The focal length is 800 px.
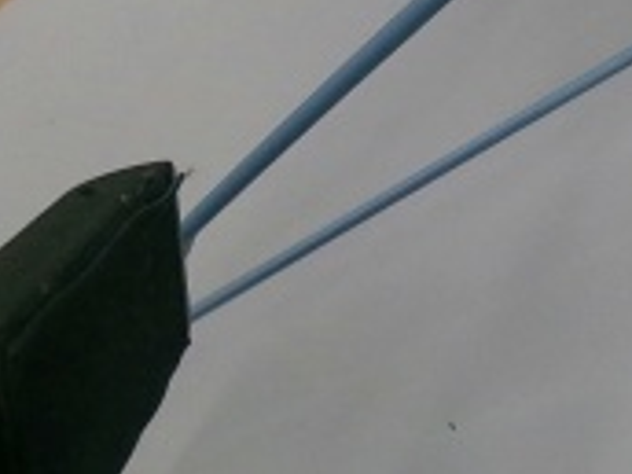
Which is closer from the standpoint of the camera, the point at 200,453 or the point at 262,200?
the point at 200,453

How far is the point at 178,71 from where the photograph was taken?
351mm

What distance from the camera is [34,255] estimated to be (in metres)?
0.080

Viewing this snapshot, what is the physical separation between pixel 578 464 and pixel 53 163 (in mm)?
250

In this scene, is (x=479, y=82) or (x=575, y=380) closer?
(x=575, y=380)

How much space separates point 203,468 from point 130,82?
0.589 feet

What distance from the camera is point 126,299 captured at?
0.086 metres

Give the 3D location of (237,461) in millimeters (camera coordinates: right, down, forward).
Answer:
(-23, 67, 255)

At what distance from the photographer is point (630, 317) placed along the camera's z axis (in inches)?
8.71

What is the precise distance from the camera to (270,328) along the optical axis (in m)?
0.271

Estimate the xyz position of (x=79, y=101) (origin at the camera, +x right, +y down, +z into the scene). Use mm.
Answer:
(-104, -62, 369)

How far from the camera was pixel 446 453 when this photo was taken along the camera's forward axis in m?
0.228

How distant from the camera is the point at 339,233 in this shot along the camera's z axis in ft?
0.909

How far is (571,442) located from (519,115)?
0.111m

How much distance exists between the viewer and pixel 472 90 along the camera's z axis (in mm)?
281

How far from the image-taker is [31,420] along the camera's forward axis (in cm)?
7.1

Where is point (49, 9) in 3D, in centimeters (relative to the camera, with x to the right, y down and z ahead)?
(-13.3, -11.6, 41.4)

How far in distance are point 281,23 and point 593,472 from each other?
0.719 feet

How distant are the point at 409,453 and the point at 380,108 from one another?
0.413 ft

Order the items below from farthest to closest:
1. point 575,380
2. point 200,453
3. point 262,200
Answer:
point 262,200 → point 200,453 → point 575,380

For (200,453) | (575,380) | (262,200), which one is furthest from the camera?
(262,200)
